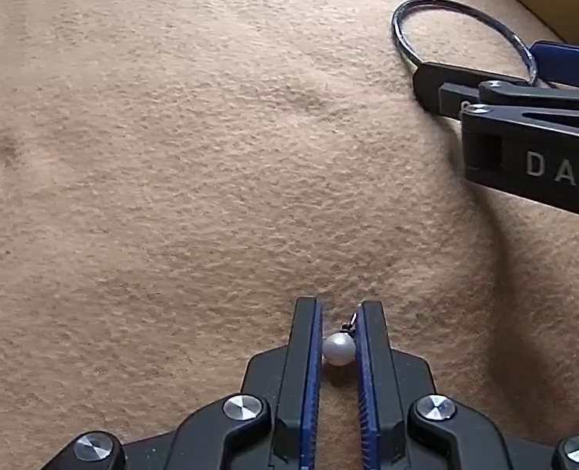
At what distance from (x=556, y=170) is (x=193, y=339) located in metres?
0.097

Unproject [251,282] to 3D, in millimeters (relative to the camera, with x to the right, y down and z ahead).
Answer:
(-10, 13, 129)

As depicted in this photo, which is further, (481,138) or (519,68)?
(519,68)

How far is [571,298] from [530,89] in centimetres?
6.9

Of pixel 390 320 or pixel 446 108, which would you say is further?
pixel 446 108

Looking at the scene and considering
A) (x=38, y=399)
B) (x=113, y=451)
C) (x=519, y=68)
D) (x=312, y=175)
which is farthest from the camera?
(x=519, y=68)

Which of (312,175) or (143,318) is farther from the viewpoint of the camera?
(312,175)

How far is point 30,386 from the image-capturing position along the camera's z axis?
0.350ft

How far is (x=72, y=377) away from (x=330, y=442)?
67 millimetres

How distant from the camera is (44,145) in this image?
14.2 cm

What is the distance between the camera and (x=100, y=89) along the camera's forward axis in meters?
0.156

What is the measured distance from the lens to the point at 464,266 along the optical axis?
13.8cm

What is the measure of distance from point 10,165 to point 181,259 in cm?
6.8

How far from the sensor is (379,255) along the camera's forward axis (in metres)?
0.137

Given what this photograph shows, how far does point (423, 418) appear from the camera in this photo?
3.05 inches

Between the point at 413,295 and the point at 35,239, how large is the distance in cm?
11.0

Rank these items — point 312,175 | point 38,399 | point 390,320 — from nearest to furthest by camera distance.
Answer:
point 38,399
point 390,320
point 312,175

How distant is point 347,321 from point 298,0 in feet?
0.472

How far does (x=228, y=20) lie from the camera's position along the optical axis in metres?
0.182

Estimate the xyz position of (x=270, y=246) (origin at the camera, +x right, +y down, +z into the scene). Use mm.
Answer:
(-5, 3, 135)

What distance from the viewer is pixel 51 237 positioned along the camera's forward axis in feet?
0.418

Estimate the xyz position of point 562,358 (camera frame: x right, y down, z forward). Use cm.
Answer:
(8.1, 3.9, 12.6)

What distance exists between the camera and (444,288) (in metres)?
0.134
